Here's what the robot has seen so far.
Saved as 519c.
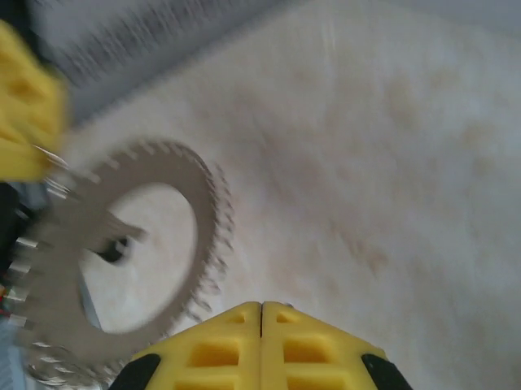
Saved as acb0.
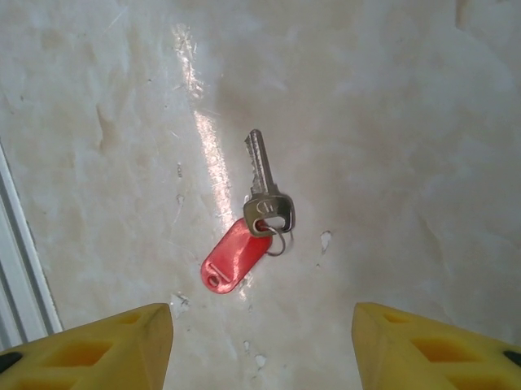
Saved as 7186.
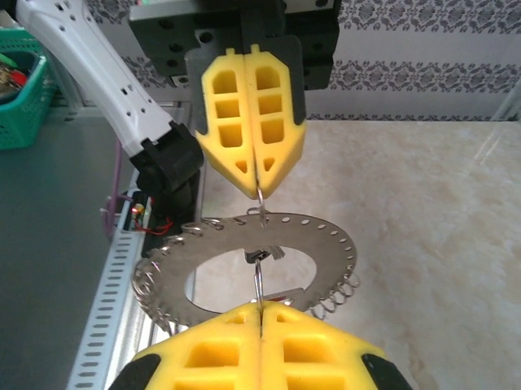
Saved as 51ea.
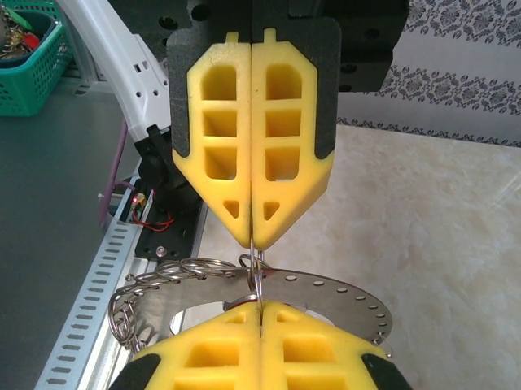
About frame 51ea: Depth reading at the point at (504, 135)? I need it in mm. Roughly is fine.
729 millimetres.
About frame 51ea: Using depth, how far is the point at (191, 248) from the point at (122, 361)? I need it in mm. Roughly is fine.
149 millimetres.
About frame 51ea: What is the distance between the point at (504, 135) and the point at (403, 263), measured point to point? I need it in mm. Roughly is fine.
509 millimetres.
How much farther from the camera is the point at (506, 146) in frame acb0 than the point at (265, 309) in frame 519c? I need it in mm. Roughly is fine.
44 millimetres.
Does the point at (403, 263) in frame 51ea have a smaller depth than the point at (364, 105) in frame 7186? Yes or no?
Yes.
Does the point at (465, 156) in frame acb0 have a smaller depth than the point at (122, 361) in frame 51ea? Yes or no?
Yes.
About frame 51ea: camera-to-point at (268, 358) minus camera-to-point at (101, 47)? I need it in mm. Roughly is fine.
-261 millimetres.
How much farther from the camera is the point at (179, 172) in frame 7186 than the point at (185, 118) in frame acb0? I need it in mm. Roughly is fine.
253 millimetres.
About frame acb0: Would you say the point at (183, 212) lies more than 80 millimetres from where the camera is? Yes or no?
Yes.
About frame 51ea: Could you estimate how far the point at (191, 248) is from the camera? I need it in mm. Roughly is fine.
427 millimetres.
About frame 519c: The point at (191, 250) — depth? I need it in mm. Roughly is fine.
389 millimetres.
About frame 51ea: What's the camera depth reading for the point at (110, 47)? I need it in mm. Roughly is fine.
323 millimetres.
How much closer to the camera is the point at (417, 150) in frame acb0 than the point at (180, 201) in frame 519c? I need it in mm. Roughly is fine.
300 millimetres.
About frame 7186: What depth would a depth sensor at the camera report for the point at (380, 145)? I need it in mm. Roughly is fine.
660 millimetres.
